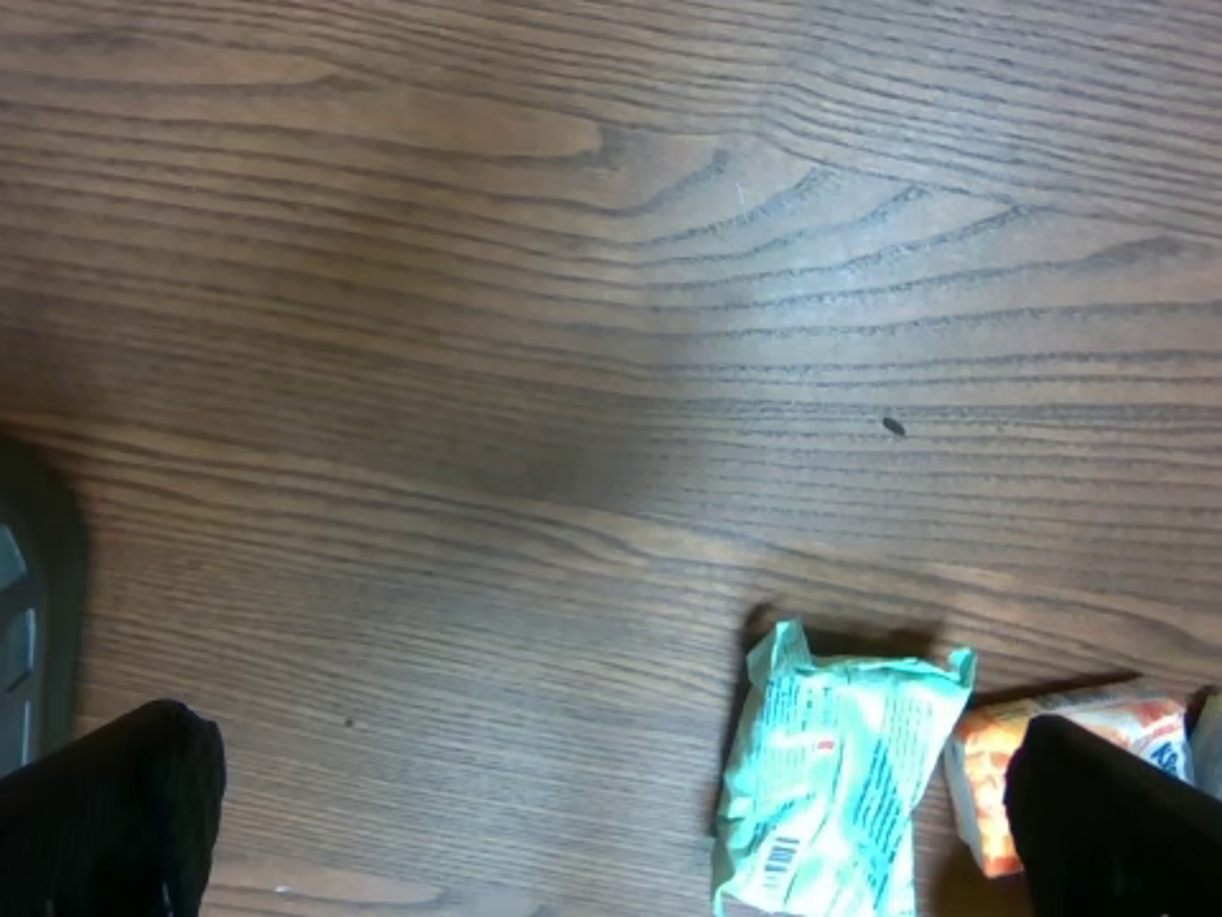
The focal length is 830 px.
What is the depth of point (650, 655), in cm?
29.5
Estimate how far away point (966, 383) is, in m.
0.271
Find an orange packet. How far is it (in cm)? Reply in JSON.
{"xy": [1121, 711], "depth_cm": 28.5}
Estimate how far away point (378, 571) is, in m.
0.289
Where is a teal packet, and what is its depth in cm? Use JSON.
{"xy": [849, 717], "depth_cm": 26.5}
